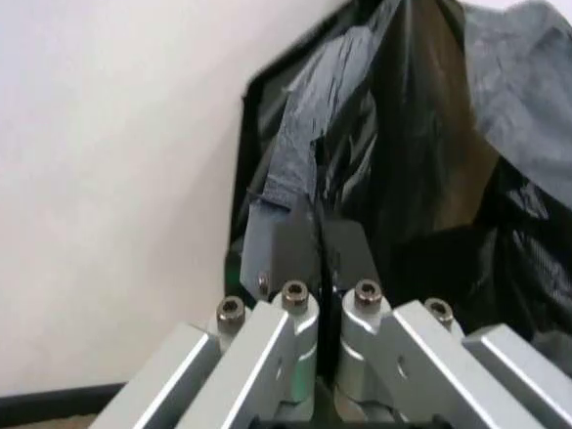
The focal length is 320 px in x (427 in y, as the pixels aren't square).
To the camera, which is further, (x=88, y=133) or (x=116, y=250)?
(x=116, y=250)

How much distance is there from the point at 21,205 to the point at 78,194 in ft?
0.216

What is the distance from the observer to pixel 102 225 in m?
0.420

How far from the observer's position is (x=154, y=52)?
1.161 feet

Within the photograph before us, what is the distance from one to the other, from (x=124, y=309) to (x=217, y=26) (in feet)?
1.130

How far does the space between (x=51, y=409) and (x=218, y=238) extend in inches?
14.31

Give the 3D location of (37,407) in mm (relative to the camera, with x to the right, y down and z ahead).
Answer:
(-407, 238, 511)

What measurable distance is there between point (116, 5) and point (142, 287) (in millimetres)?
293

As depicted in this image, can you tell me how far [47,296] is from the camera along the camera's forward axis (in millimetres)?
442

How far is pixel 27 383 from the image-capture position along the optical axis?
0.494 m

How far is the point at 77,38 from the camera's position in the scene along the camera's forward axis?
1.080 feet

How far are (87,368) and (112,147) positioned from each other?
306mm

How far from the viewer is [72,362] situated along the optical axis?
501 mm

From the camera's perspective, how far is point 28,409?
50.8 cm

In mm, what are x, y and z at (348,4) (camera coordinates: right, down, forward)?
(72, -179, 357)

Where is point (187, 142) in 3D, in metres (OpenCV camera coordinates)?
(-0.127, -0.070, 0.405)

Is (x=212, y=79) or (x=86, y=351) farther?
(x=86, y=351)

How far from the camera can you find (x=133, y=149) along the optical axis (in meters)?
0.390

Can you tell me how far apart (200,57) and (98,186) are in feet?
0.592

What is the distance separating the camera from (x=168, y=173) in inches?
16.37

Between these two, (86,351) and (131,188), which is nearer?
(131,188)
